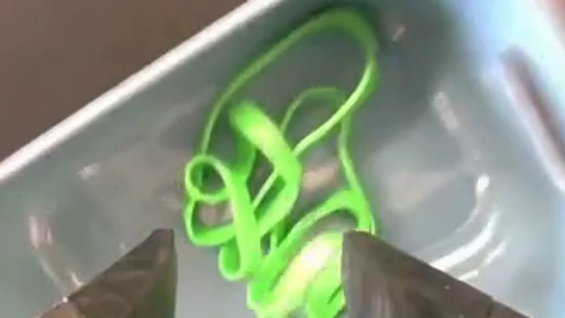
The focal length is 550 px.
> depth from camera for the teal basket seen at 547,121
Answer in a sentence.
Along the camera's viewing axis, the teal basket seen at 547,121 is 143 millimetres out.
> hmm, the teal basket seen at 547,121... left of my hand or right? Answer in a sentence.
To grasp the teal basket seen at 547,121, the jaws have to slide right.
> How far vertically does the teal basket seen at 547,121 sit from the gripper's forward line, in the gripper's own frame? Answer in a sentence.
In the eye-in-hand camera, the up/down gap between the gripper's aim and the teal basket seen at 547,121 is 16 millimetres up.
